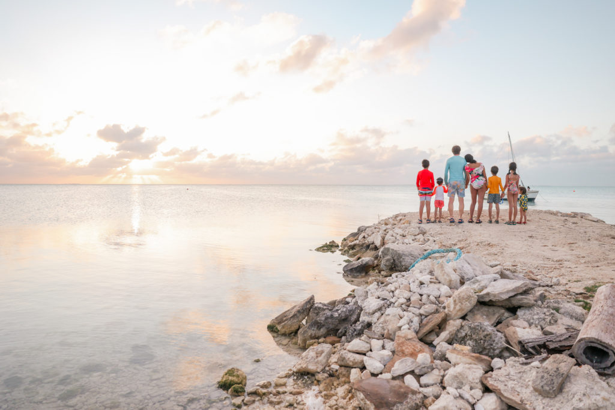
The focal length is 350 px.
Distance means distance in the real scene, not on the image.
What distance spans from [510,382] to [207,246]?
13.8 m

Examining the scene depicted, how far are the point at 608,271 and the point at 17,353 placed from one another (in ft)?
34.1

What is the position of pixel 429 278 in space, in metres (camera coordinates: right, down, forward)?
(2.25, 1.35, 6.51)

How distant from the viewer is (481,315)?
196 inches

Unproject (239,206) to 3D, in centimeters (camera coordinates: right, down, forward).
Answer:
(-835, 22, 4309)

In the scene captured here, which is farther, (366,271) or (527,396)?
(366,271)

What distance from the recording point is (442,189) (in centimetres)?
1487

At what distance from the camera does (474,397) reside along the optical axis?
3699 mm

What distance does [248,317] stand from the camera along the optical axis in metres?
7.48

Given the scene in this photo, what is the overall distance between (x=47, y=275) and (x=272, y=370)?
8770 mm

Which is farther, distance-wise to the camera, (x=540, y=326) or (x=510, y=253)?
(x=510, y=253)

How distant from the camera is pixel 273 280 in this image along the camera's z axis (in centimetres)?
1022

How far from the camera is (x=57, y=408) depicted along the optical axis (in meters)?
4.46

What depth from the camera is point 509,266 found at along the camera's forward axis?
7.69 m

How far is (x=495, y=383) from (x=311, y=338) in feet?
10.4

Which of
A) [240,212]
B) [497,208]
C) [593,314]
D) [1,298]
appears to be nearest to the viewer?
[593,314]

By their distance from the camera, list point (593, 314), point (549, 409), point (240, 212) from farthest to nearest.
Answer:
point (240, 212), point (593, 314), point (549, 409)

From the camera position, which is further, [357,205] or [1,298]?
[357,205]

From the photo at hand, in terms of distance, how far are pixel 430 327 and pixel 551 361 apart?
155cm

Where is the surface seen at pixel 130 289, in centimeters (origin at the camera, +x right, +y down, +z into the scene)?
(-469, 222, 930)

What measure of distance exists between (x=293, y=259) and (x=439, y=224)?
5.82 metres

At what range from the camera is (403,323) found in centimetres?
522

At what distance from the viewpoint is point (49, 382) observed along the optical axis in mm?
5027
